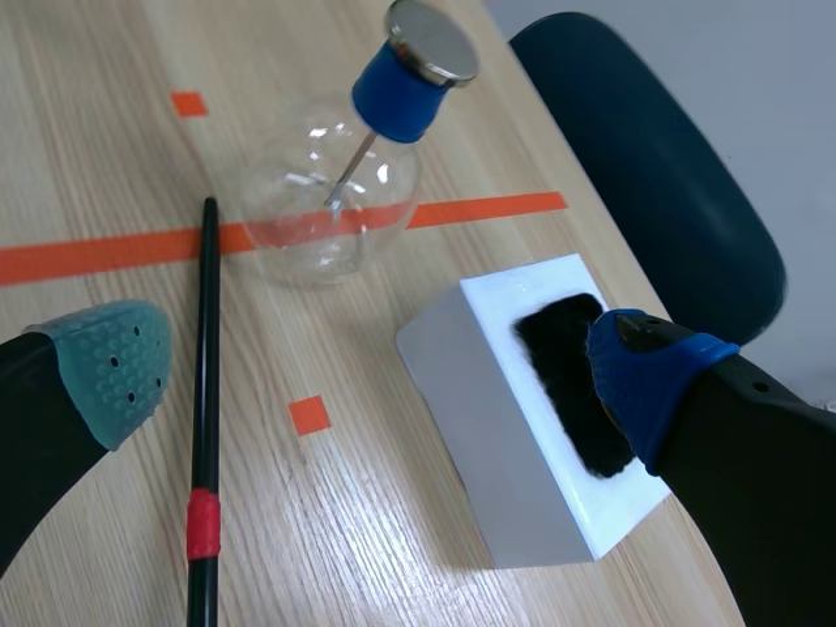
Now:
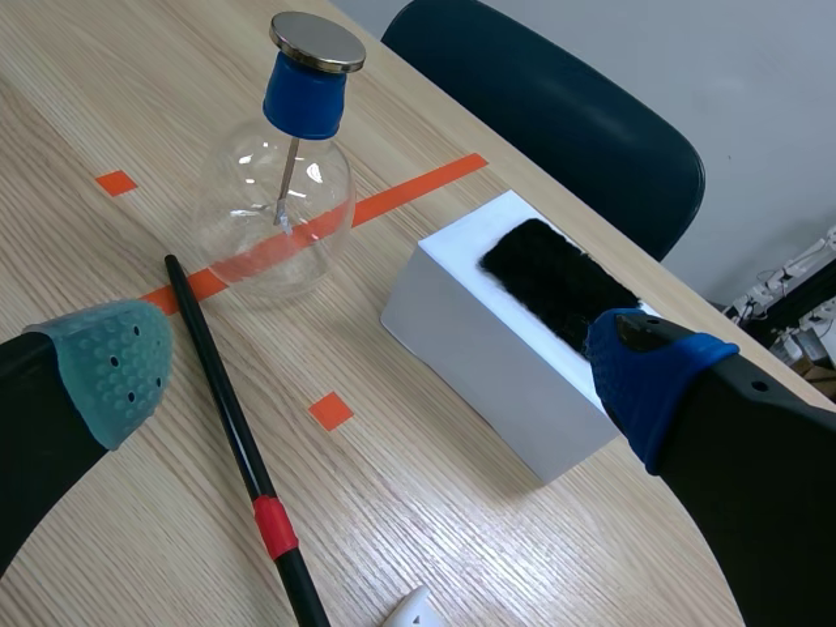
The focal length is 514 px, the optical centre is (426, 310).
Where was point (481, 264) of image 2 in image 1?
[516, 326]
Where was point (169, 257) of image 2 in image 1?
[209, 200]
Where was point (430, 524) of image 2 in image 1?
[363, 569]
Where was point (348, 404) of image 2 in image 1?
[329, 413]
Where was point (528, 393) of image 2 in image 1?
[512, 476]
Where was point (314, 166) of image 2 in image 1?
[382, 165]
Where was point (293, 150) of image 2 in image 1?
[367, 143]
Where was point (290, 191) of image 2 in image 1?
[350, 181]
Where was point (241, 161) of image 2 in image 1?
[313, 132]
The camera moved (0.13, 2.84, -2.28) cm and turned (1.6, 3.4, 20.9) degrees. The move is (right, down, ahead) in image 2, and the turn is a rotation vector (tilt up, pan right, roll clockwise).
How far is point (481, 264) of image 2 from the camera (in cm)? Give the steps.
Same point in image 1: (516, 326)
Lens distortion: small
Without the rotation = (516, 326) rotated by (-1.6, -3.4, -20.9) degrees = (488, 312)
Shift in y = 312 - 264 = 48 px
Pixels from centre = 312 - 310 = 2 px
Depth = (focal length × move down - pixels from centre × move ahead) / shift = (514 × 2.84 - 2 × (-2.28)) / 48 = (1459.76 - (-4.56)) / 48 = 1464.32 / 48 = 30.5 cm
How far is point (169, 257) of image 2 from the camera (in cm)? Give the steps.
Same point in image 1: (209, 200)
Lens distortion: small
Without the rotation = (209, 200) rotated by (-1.6, -3.4, -20.9) degrees = (150, 304)
Shift in y = 304 - 257 = 47 px
Pixels from centre = 304 - 310 = -6 px
Depth = (focal length × move down - pixels from centre × move ahead) / shift = (514 × 2.84 - (-6) × (-2.28)) / 47 = (1459.76 - 13.68) / 47 = 1446.08 / 47 = 30.8 cm
